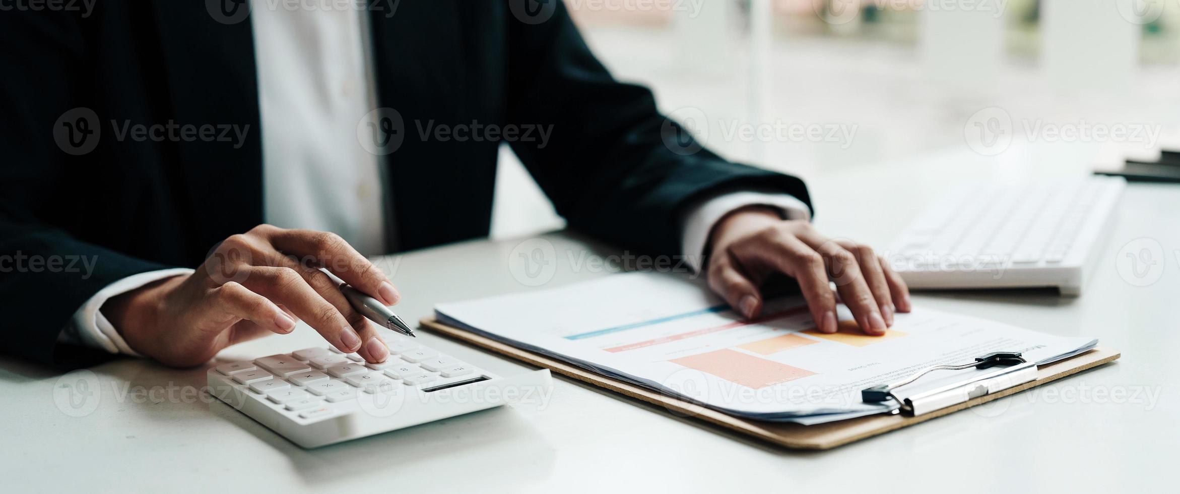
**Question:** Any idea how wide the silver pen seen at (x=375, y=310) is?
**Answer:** Looks like 0.010 m.

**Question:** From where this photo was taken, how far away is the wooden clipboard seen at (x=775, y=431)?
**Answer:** Roughly 0.630 m.

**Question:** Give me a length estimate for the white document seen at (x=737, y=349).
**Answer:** 0.358 m, roughly.

